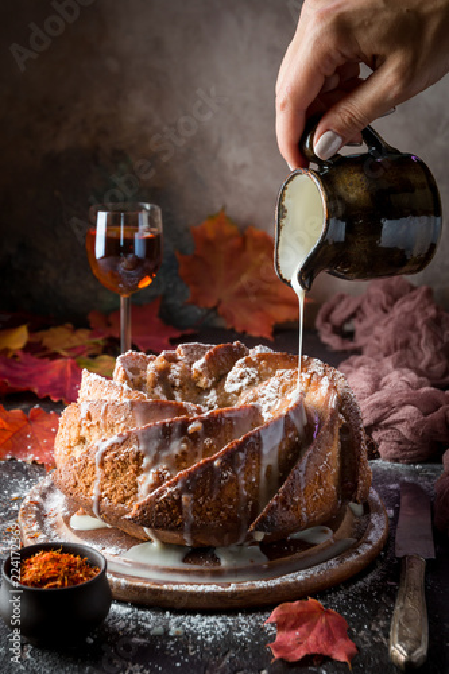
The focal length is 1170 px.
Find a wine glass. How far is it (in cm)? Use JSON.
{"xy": [124, 252], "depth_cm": 114.4}
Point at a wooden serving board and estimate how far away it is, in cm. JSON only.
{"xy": [205, 568], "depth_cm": 78.0}
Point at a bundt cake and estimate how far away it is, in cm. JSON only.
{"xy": [213, 445], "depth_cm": 79.1}
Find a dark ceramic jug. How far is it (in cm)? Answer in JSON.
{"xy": [356, 215], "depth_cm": 83.0}
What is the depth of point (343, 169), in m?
0.835
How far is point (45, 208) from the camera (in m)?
1.484
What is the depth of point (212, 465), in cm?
77.3
